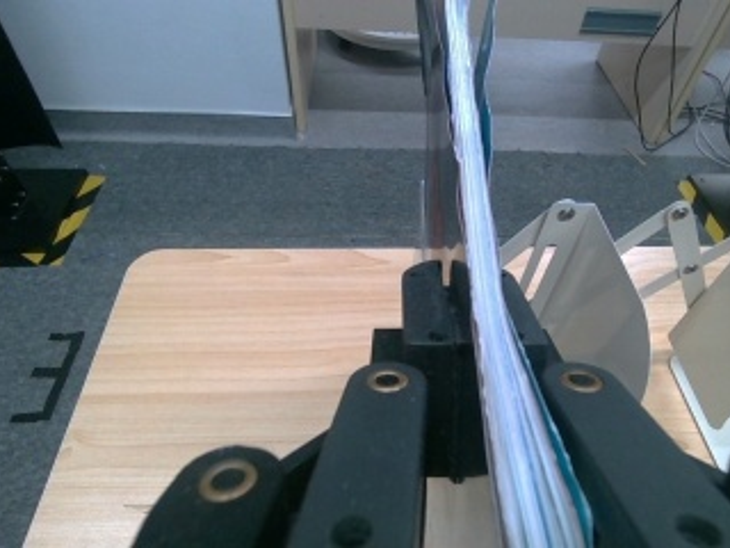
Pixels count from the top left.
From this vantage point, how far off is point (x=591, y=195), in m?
1.426 meters

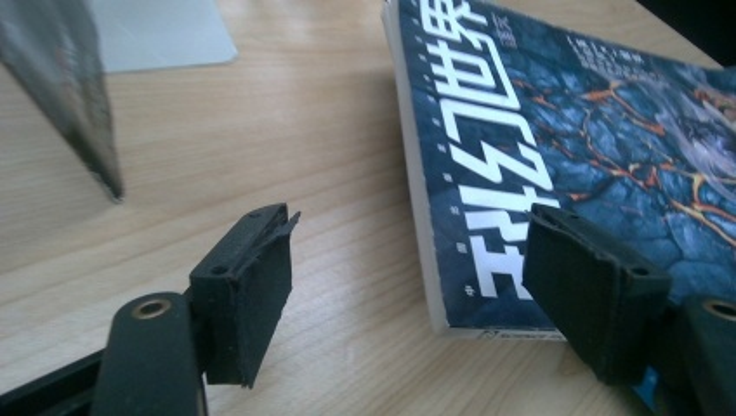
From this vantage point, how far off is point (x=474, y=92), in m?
0.163 meters

